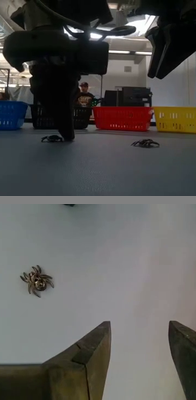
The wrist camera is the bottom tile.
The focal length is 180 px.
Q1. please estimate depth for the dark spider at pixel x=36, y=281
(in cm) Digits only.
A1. 19.9

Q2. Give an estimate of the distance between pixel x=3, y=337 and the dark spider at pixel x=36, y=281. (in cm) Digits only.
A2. 6.6

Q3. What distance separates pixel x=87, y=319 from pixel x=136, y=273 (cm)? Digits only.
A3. 8.0

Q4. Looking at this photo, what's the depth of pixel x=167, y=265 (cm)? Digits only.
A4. 21.6

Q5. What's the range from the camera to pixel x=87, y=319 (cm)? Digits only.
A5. 20.4

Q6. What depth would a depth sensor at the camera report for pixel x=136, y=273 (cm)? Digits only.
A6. 21.2

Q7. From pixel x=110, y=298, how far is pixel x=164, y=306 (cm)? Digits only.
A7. 6.9

